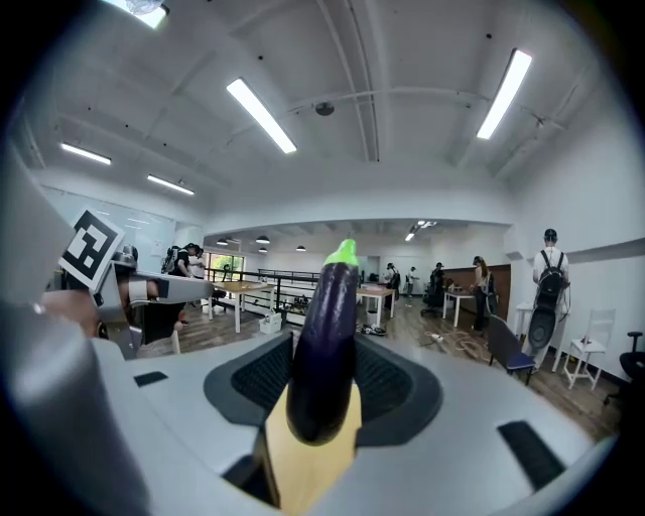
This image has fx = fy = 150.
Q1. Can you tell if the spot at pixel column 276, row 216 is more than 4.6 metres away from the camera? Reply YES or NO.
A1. NO.

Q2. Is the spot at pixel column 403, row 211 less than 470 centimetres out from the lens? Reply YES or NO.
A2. YES.

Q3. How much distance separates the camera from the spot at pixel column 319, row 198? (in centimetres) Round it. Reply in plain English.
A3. Seen from the camera, the spot at pixel column 319, row 198 lies at a depth of 316 centimetres.

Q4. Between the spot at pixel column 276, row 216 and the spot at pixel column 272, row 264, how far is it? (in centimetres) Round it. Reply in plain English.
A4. Between the spot at pixel column 272, row 264 and the spot at pixel column 276, row 216, the distance is 353 centimetres.

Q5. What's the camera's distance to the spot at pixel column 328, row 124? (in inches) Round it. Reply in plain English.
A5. Measured from the camera, the spot at pixel column 328, row 124 is 86 inches away.

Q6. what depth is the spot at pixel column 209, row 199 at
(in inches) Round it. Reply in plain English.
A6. From where the picture was taken, the spot at pixel column 209, row 199 is about 174 inches away.

